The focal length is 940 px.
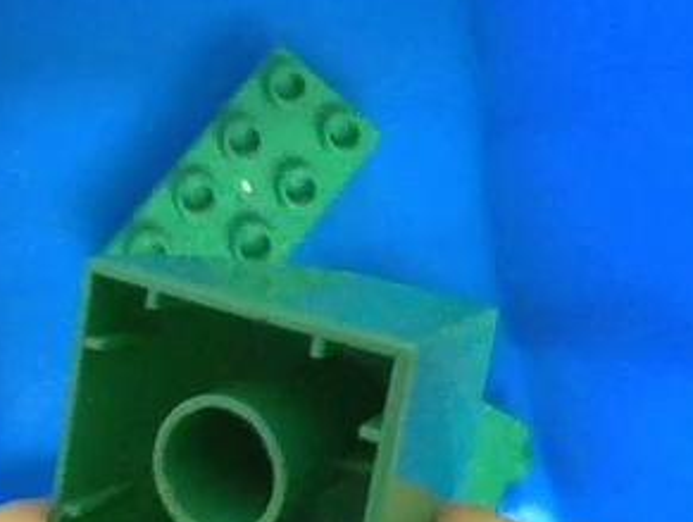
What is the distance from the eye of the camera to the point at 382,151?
0.235m

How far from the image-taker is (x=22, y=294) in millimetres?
207

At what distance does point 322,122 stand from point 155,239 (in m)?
0.046

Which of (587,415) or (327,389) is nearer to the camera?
(327,389)

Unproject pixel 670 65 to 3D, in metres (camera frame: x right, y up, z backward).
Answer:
(0.058, 0.036, -0.176)

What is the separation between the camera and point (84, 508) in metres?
0.086

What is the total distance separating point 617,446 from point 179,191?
106 millimetres

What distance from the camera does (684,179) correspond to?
17.6cm

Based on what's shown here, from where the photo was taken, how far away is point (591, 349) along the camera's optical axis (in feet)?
0.691

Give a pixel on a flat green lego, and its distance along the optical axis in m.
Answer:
[265,163], 0.206 m

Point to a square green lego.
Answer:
(253, 470)

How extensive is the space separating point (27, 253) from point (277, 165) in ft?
0.200

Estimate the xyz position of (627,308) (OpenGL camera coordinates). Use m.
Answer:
(0.056, -0.009, -0.197)

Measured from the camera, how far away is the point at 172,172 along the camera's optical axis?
0.654 feet

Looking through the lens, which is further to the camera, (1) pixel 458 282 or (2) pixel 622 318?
(1) pixel 458 282

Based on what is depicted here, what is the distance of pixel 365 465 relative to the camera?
10.0 cm

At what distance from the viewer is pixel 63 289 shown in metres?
0.210

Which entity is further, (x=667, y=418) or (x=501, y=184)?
(x=501, y=184)

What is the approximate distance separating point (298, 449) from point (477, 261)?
16.0 cm
